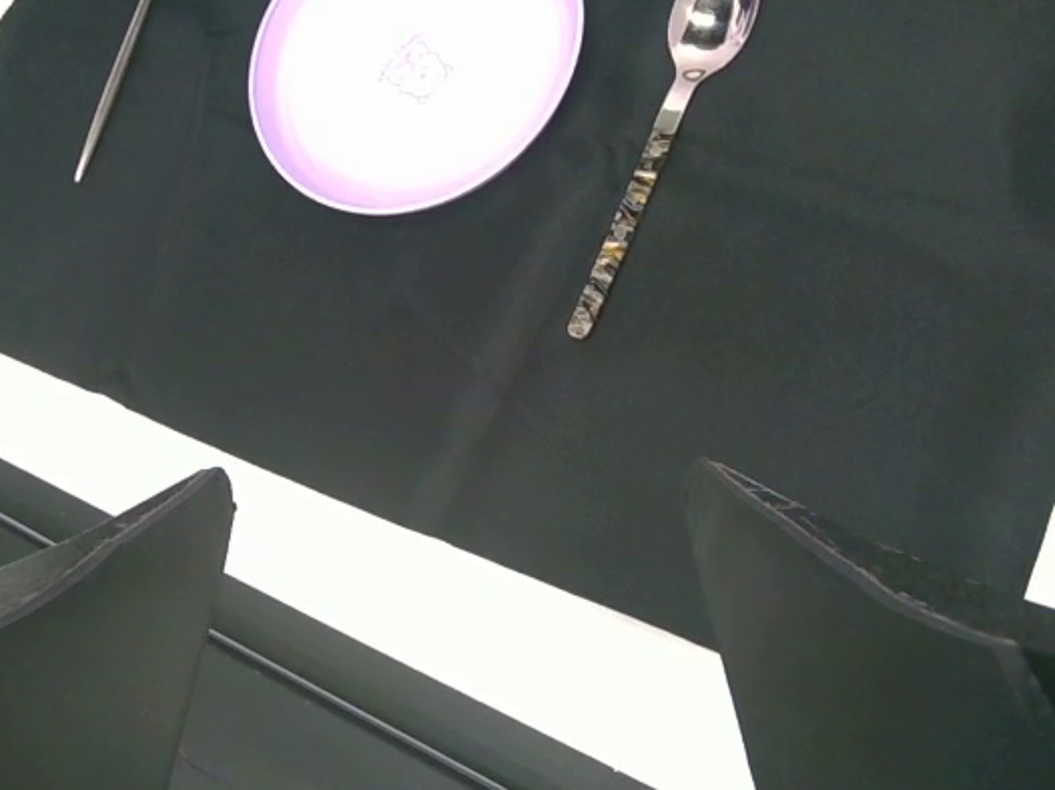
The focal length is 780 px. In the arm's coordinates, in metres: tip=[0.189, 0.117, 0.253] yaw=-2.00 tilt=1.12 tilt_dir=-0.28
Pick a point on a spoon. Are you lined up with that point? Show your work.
Spoon: pixel (717, 5)
Going straight down, the gripper lands at: (613, 529)
Gap right in the picture ≈ 0.065 m
Gap up in the picture ≈ 0.256 m
Picture right, in the arm's axes = (cos(yaw), sin(yaw)) = (cos(-2.00), sin(-2.00)) = (-0.416, -0.909)
Picture up, in the arm's axes = (-sin(yaw), cos(yaw)) = (0.909, -0.416)
Move = gap right × picture right + gap up × picture up = 0.065 × (-0.416, -0.909) + 0.256 × (0.909, -0.416) = (0.206, -0.166) m
New position = tip + move = (0.189, 0.117) + (0.206, -0.166) = (0.395, -0.049) m
Length of the move = √(0.206² + (-0.166)²) = 0.265 m
Lined up (within 0.02 m)? 0.265 ≥ 0.02, so no
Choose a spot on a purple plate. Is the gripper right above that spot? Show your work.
Purple plate: pixel (414, 55)
Going straight down, the gripper lands at: (613, 529)
Gap right in the picture ≈ -0.103 m
Gap up in the picture ≈ 0.274 m
Picture right, in the arm's axes = (cos(yaw), sin(yaw)) = (cos(-2.00), sin(-2.00)) = (-0.416, -0.909)
Picture up, in the arm's axes = (-sin(yaw), cos(yaw)) = (0.909, -0.416)
Move = gap right × picture right + gap up × picture up = -0.103 × (-0.416, -0.909) + 0.274 × (0.909, -0.416) = (0.292, -0.020) m
New position = tip + move = (0.189, 0.117) + (0.292, -0.020) = (0.481, 0.097) m
Length of the move = √(0.292² + (-0.020)²) = 0.293 m
Lined up (within 0.02 m)? 0.293 ≥ 0.02, so no
